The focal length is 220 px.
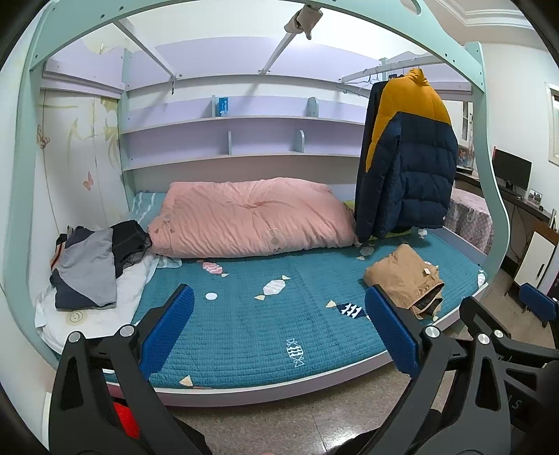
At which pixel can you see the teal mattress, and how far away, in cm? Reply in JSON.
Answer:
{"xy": [266, 315], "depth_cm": 66.5}

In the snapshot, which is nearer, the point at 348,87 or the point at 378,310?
the point at 378,310

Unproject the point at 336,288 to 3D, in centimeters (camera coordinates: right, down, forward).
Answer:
(21.9, 23.9, 78.4)

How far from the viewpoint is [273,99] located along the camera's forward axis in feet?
4.081

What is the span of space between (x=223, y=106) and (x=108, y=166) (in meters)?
0.790

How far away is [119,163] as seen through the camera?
1.073 metres

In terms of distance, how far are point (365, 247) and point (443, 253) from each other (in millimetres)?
494

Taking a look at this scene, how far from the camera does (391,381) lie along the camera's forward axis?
73.0cm

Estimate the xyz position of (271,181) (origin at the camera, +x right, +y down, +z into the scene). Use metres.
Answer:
(-0.046, -0.248, 1.176)

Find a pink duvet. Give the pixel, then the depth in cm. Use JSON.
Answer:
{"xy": [248, 217], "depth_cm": 93.6}

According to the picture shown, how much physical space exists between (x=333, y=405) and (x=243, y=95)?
5.818 ft

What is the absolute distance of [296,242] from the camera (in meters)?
0.937

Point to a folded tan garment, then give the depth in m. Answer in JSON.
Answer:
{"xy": [401, 276], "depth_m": 0.682}

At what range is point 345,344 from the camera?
547 millimetres

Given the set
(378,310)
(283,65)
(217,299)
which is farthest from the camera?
(283,65)

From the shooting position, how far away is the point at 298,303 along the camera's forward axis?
2.350ft

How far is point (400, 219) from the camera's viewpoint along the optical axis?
94.1cm

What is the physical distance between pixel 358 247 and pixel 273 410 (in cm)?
89.2

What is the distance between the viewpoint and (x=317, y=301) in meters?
0.724
